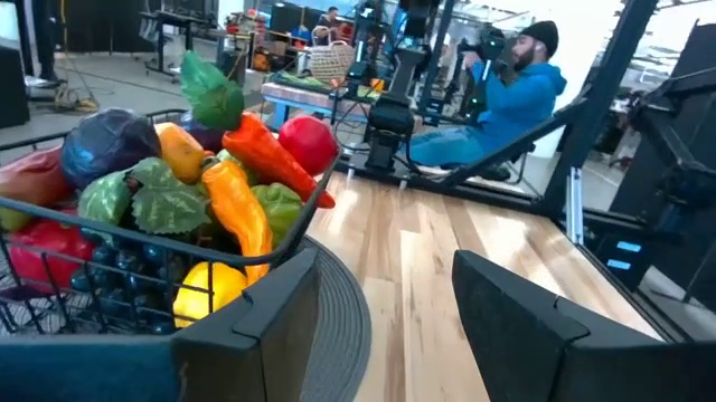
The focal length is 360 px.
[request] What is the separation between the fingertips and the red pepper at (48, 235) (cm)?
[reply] 24.0
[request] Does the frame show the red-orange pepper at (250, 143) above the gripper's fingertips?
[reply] Yes.
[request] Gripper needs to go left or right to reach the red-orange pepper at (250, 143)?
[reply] left
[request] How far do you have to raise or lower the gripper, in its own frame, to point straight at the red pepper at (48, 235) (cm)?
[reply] down by 4.1
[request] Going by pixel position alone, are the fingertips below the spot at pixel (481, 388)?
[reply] No.
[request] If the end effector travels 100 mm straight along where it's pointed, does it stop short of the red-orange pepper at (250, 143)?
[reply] Yes.
